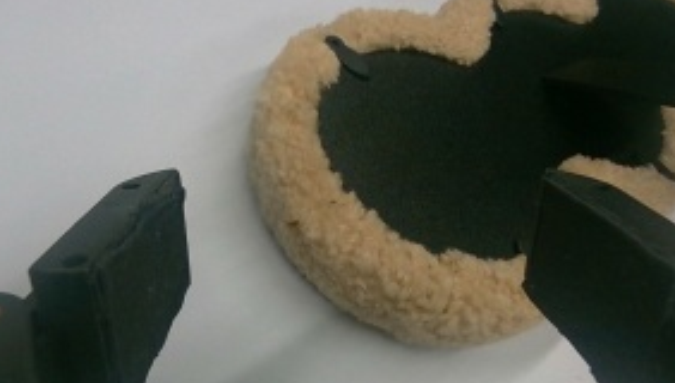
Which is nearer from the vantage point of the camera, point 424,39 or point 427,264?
point 427,264

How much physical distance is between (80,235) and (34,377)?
0.025m

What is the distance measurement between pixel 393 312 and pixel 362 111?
0.070 meters

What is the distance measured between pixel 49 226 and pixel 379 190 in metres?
0.099

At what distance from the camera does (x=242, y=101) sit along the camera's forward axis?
7.90 inches

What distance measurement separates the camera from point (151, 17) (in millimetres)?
210

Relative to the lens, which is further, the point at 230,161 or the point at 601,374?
the point at 230,161

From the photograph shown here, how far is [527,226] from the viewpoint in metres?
0.174

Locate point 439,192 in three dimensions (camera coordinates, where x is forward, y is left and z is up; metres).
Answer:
(0.170, -0.033, -0.001)

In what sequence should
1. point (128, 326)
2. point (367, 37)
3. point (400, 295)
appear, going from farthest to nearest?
point (367, 37)
point (400, 295)
point (128, 326)

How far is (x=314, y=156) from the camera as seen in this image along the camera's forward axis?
16.1 cm

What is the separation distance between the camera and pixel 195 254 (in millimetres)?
159

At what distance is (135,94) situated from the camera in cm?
18.6

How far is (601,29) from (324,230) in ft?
0.636

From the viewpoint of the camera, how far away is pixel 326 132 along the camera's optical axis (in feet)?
0.555

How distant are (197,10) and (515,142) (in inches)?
5.49

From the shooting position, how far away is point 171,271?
0.096m

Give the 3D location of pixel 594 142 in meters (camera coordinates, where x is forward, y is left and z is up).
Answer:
(0.208, -0.101, 0.019)

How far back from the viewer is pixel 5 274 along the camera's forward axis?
0.138 m

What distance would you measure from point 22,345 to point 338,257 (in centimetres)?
9.4

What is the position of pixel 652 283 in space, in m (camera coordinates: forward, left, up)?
(0.076, -0.046, -0.014)

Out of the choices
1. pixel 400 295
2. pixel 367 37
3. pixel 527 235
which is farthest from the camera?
pixel 367 37

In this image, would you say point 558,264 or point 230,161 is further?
point 230,161
